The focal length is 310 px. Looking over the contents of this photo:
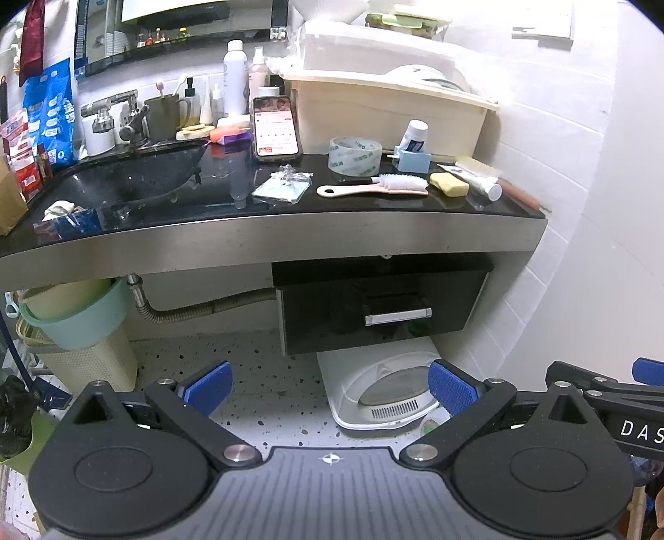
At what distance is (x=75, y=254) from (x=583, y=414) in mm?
493

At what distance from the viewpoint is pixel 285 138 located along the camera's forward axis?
497 millimetres

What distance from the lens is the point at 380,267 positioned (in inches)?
22.56

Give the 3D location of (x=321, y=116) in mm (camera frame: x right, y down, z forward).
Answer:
(-28, -296, 482)

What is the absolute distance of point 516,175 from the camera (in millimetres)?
528

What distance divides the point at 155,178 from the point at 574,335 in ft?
2.494

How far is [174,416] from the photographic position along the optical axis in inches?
2.84

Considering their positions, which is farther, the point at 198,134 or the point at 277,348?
the point at 277,348

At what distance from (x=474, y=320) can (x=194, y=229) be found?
66.2 centimetres

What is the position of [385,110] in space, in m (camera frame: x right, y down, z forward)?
(0.084, -0.317, 0.490)

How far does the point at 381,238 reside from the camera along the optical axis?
1.368 ft

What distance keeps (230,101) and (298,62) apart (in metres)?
0.239

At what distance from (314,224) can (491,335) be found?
0.523 meters

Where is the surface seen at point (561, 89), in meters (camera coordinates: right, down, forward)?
(0.382, -0.342, 0.352)

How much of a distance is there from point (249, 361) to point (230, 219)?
841 millimetres

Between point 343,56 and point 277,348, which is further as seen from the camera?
point 277,348

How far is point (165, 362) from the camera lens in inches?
40.43

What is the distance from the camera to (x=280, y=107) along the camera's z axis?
0.517 m

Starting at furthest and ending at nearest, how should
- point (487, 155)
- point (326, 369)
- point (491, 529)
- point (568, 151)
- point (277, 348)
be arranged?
point (277, 348) > point (326, 369) > point (487, 155) > point (568, 151) > point (491, 529)

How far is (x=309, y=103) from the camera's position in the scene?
0.461 meters

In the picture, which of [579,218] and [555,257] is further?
[555,257]

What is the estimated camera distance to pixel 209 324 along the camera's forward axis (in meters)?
1.131

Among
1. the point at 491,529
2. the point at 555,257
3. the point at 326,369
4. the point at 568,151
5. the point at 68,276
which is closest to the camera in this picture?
the point at 491,529
